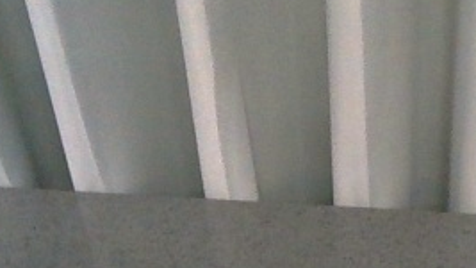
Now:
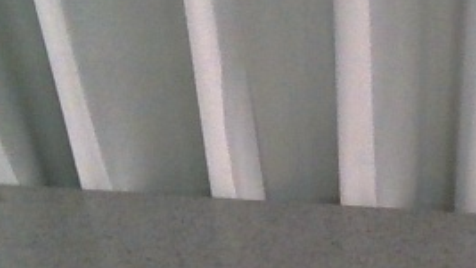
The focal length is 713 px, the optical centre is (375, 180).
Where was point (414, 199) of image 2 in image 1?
[407, 199]
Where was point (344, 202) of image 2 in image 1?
[338, 203]
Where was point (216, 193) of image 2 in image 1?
[210, 195]
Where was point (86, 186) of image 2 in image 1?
[79, 188]
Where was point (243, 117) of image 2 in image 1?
[236, 118]
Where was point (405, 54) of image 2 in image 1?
[398, 55]
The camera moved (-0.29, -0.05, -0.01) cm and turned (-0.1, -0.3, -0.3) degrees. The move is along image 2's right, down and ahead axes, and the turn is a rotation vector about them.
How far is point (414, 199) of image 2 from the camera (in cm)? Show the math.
Same point in image 1: (407, 199)
Lens distortion: small
Without the rotation = (407, 199) rotated by (0.1, 0.3, 0.3) degrees = (411, 198)
Shift in x = 411 - 414 = -3 px, too small to triangulate
Depth by eye ≈ 67.2 cm
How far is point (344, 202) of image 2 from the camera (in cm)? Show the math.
Same point in image 1: (338, 203)
Lens distortion: small
Without the rotation = (338, 203) rotated by (0.1, 0.3, 0.3) degrees = (342, 202)
Shift in x = 342 - 344 = -2 px, too small to triangulate
Depth by eye ≈ 66.9 cm
